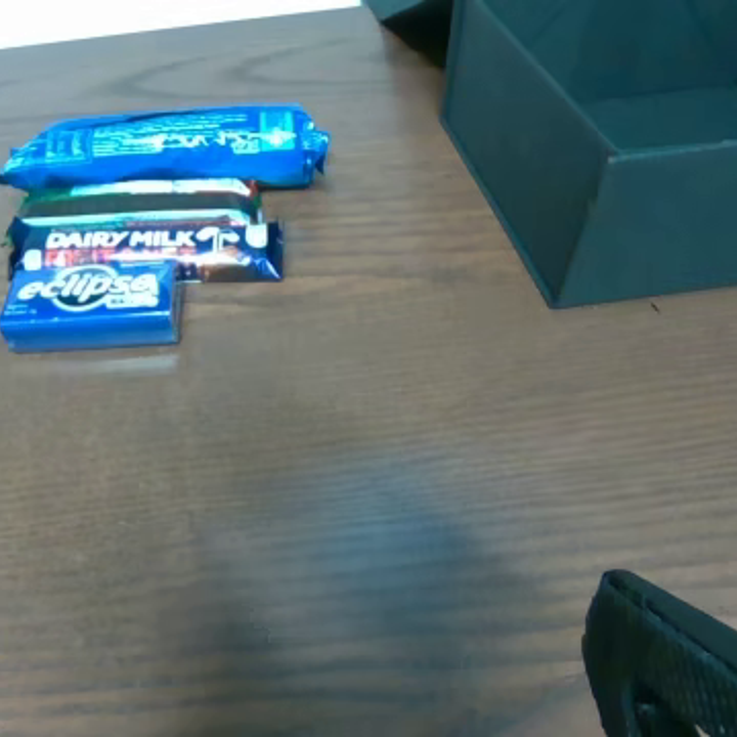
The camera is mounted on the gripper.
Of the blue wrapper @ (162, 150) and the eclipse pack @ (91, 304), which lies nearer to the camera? the eclipse pack
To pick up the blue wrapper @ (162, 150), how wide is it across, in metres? 0.037 metres
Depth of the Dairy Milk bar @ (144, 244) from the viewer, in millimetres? 329 millimetres
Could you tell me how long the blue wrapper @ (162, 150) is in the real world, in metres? 0.173 metres
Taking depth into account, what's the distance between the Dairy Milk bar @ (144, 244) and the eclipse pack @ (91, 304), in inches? 1.9 inches
